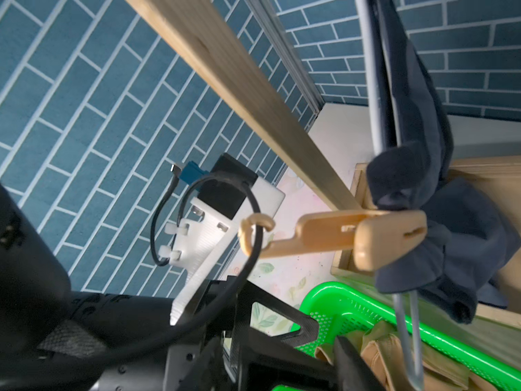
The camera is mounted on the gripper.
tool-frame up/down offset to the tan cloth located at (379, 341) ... 19.8 centimeters down.
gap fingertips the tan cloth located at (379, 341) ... 28.7 centimeters.
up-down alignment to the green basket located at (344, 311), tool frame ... 27.1 centimeters down.
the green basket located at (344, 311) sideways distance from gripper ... 13.6 centimeters to the right.
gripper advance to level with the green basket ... 26.6 centimeters.
